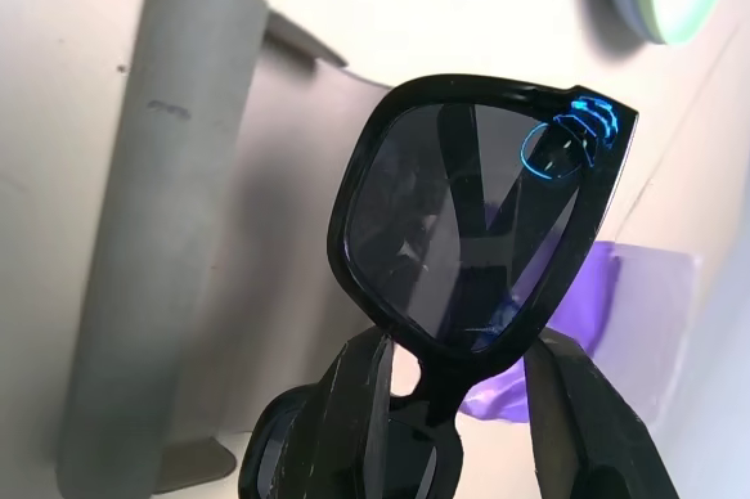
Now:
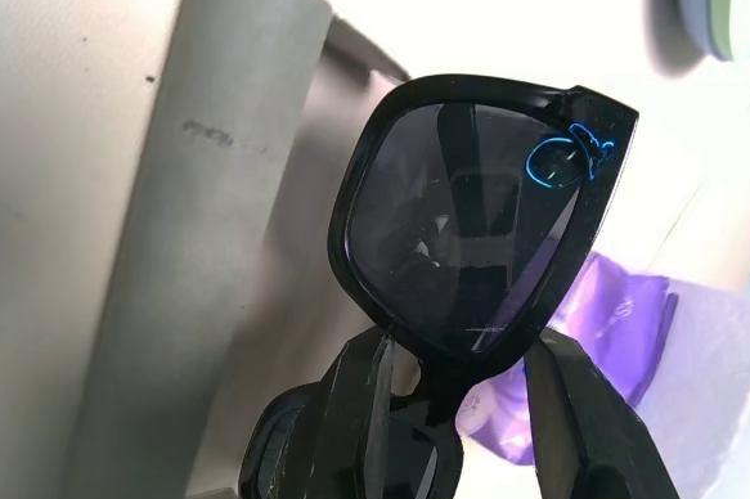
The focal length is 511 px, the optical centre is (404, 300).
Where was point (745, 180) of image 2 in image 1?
[707, 160]
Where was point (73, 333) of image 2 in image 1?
[66, 288]
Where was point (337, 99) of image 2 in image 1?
[286, 84]
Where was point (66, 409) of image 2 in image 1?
[62, 356]
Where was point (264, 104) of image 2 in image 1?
[215, 84]
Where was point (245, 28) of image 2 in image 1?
[195, 22]
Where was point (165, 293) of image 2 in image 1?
[141, 247]
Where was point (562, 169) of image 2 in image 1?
moved
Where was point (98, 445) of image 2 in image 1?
[91, 384]
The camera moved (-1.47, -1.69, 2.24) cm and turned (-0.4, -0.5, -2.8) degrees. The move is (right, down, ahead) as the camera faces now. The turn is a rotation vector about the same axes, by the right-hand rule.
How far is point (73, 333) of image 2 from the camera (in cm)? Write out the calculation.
In image 1: (66, 288)
Lens distortion: small
With the camera's turn undone = (66, 288) rotated by (0.4, 0.5, 2.8) degrees = (73, 268)
Shift in y = 268 − 333 = -65 px
Pixels from centre = 268 − 300 = -32 px
Depth = (focal length × move down − pixels from centre × move ahead) / shift = (511 × (-1.69) − (-32) × 2.24) / (-65) = (-863.59 − (-71.68)) / (-65) = -791.91 / (-65) = 12.2 cm
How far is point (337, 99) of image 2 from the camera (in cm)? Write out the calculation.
In image 1: (286, 84)
Lens distortion: small
With the camera's turn undone = (286, 84) rotated by (0.4, 0.5, 2.8) degrees = (301, 75)
Shift in x = 301 − 337 = -36 px
Pixels from centre = 301 − 404 = -103 px
Depth = (focal length × move right − pixels from centre × move ahead) / shift = (511 × (-1.47) − (-103) × 2.24) / (-36) = (-751.17 − (-230.72)) / (-36) = -520.45 / (-36) = 14.5 cm
